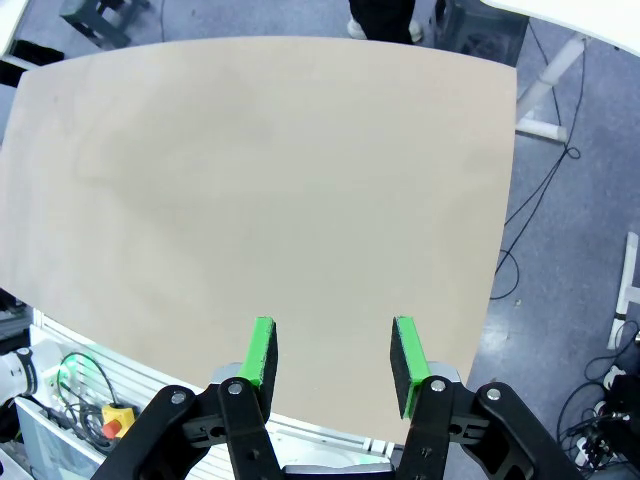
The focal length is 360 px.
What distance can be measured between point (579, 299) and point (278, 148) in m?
1.345

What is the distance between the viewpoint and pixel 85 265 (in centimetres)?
61.5

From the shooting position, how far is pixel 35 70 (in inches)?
26.29

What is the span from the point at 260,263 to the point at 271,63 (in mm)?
321

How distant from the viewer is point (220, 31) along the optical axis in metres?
1.517

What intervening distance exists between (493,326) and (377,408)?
979mm

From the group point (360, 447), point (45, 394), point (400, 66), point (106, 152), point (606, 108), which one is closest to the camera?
point (400, 66)

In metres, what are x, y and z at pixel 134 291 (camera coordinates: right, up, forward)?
(-0.335, -0.076, 0.588)

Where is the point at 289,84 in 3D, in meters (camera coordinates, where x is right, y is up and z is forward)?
(-0.050, 0.255, 0.524)

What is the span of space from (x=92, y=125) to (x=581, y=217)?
5.335 feet

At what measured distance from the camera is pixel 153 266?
0.578 m

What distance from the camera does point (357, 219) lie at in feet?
1.661

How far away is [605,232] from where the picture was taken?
3.839 feet

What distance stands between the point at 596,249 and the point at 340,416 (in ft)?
4.271

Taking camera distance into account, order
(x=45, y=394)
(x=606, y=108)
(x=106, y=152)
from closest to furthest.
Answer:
(x=106, y=152) < (x=45, y=394) < (x=606, y=108)

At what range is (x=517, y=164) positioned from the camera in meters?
1.249

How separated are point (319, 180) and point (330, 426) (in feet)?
1.230

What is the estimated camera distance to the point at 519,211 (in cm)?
125.3

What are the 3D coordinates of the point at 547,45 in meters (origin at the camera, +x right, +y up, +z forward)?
(0.997, 0.899, 1.203)

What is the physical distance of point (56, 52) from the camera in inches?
65.24

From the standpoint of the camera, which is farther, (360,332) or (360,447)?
(360,447)

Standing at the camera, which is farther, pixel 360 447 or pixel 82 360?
pixel 82 360

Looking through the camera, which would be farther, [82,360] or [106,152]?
[82,360]
